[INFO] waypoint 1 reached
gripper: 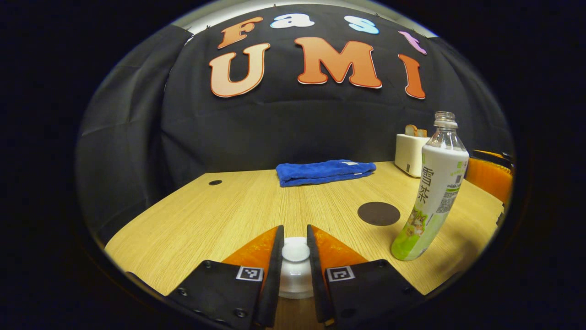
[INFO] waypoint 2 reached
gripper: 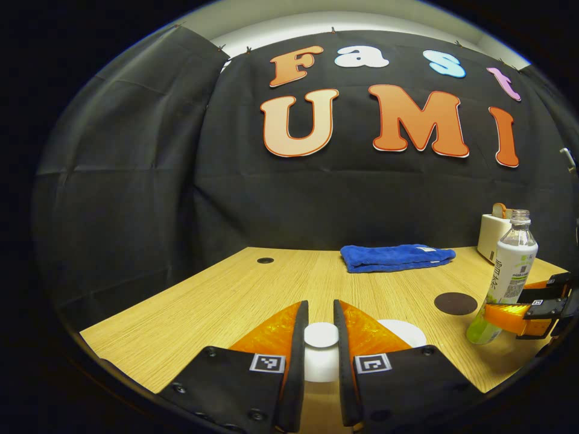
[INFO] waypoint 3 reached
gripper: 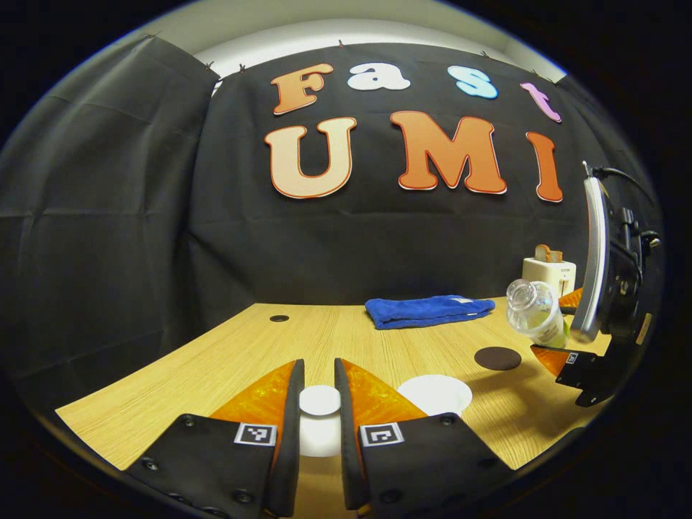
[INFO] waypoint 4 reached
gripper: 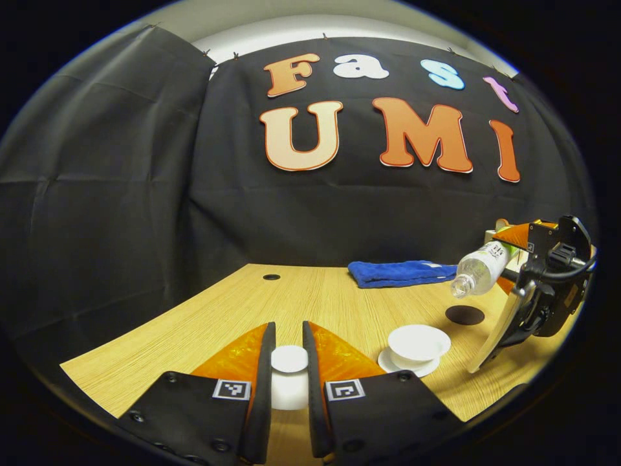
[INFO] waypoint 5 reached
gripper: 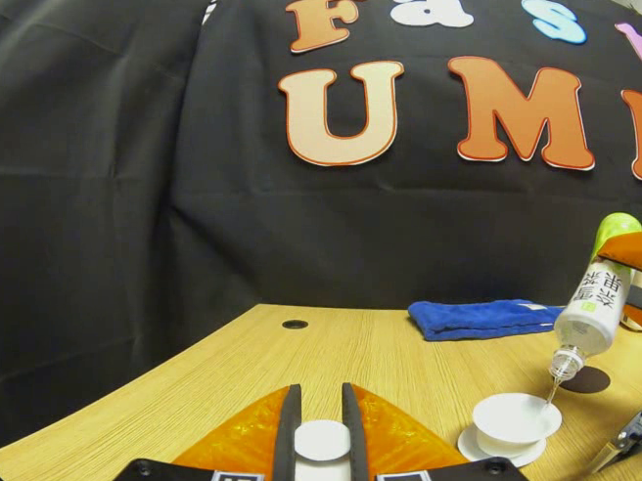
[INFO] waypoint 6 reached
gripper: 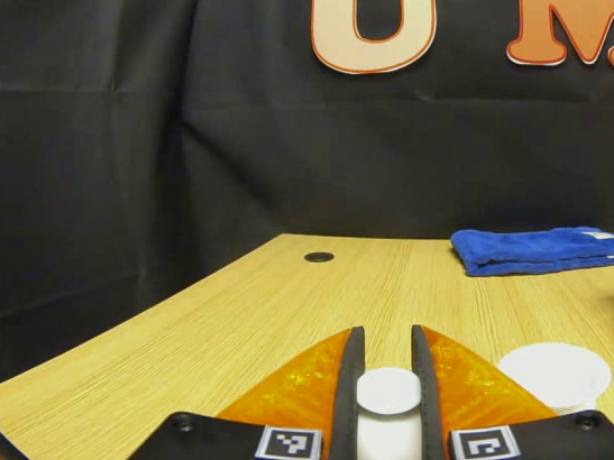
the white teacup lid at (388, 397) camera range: 4.1 inches.
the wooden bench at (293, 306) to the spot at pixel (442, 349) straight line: 14.8 inches.
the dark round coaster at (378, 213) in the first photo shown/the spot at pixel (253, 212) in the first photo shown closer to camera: The dark round coaster at (378, 213) in the first photo shown.
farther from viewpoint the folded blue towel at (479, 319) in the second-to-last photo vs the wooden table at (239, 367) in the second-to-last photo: The folded blue towel.
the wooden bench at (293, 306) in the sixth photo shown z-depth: 19.3 inches.
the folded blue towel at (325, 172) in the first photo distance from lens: 20.1 inches.
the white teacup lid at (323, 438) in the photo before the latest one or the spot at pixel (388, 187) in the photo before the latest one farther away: The spot at pixel (388, 187) in the photo before the latest one.
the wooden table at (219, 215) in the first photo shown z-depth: 12.2 inches.
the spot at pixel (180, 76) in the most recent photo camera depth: 30.6 inches.
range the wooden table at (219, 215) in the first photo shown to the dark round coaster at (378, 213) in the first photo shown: 14.5 inches.
